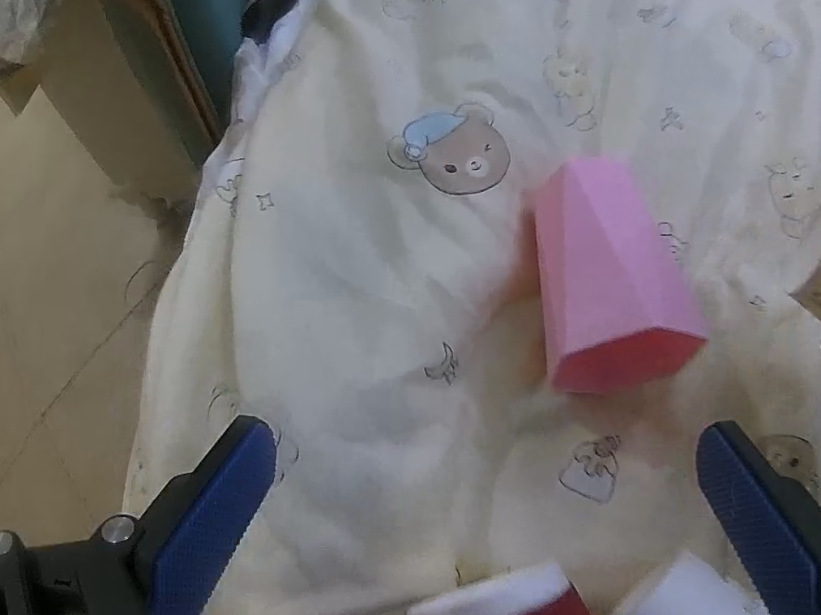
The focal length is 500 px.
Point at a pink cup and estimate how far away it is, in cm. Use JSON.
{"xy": [623, 321], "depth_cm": 17.0}
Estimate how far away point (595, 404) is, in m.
0.215
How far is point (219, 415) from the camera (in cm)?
16.2
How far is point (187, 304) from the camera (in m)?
0.173
